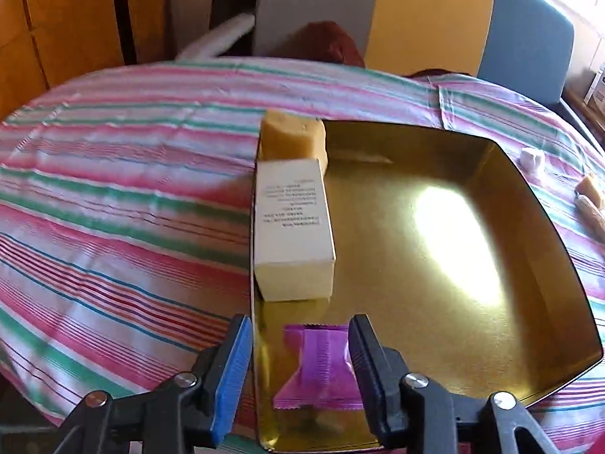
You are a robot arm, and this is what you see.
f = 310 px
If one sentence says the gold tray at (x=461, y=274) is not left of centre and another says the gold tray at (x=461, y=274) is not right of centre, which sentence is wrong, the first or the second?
the second

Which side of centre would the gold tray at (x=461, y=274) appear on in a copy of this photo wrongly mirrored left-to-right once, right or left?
left

